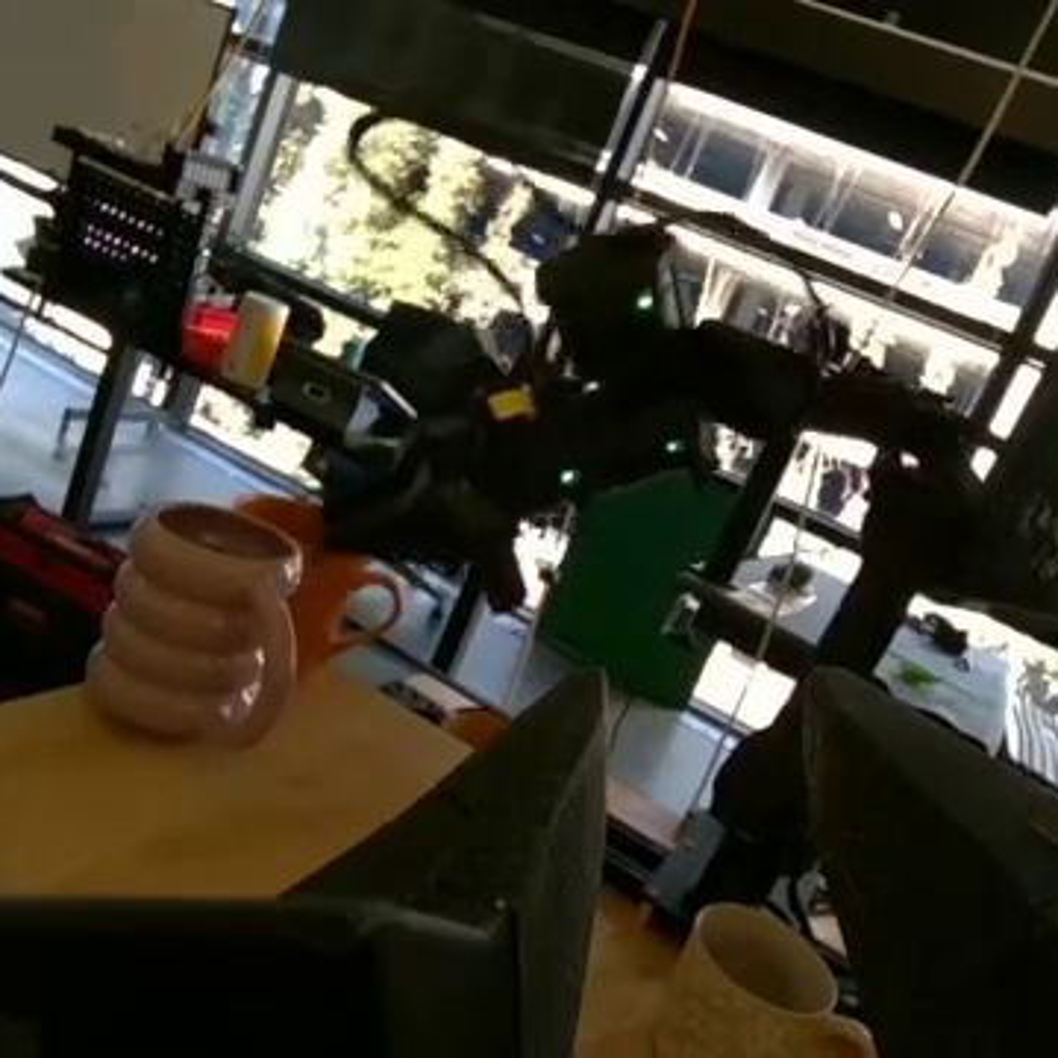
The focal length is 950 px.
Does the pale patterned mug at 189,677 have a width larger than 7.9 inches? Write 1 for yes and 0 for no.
0
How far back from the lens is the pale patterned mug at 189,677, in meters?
0.500 meters
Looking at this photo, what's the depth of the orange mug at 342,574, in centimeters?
56.1 centimeters
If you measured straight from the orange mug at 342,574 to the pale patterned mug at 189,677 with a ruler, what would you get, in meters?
0.103 meters
